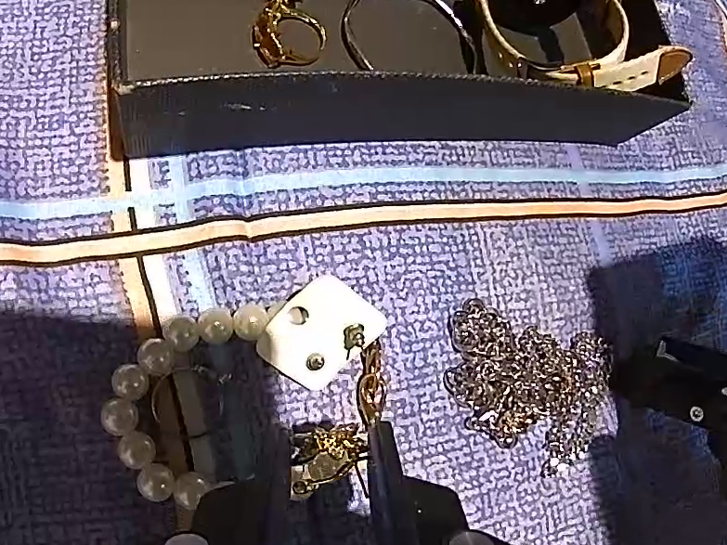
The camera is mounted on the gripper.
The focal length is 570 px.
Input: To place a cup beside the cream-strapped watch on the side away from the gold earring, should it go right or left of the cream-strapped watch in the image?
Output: right
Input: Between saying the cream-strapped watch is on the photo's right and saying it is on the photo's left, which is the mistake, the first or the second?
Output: the second
